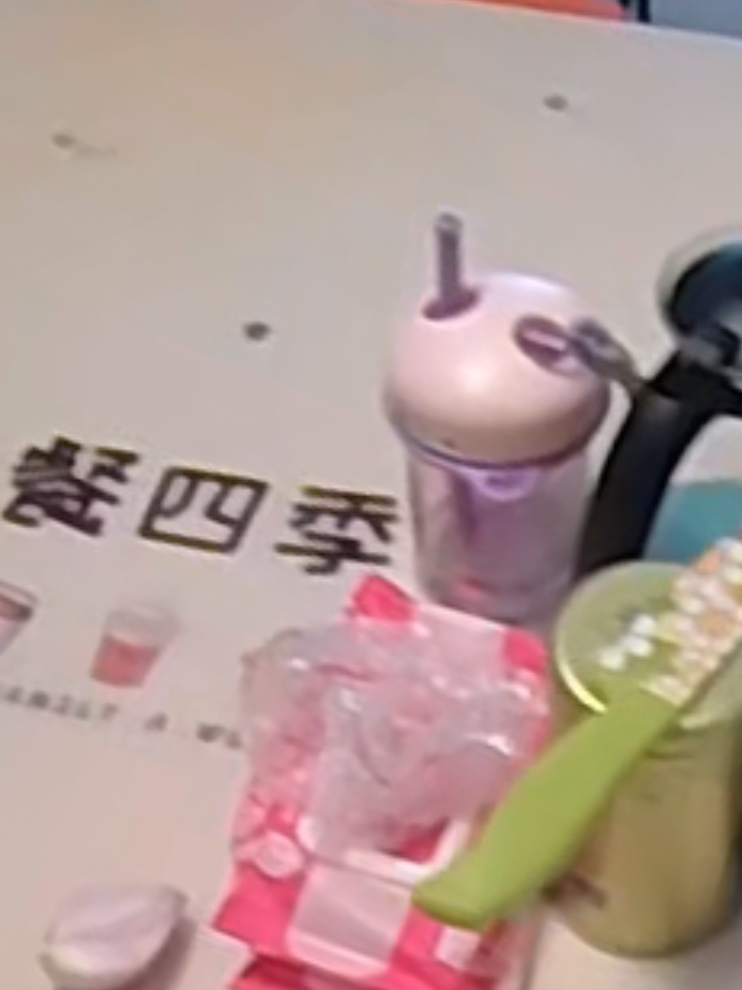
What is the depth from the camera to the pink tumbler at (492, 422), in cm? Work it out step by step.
Edge pixels: (534, 277), (441, 606)
True span parallel to the image plane ≈ 14.9 cm
Apparent span = √((534 − 441)² + (606 − 277)²) = 342 px
Focal length ≈ 1990 px
Depth = focal length × true span ÷ apparent span = 1990 × 14.9 ÷ 342 = 86.7 cm
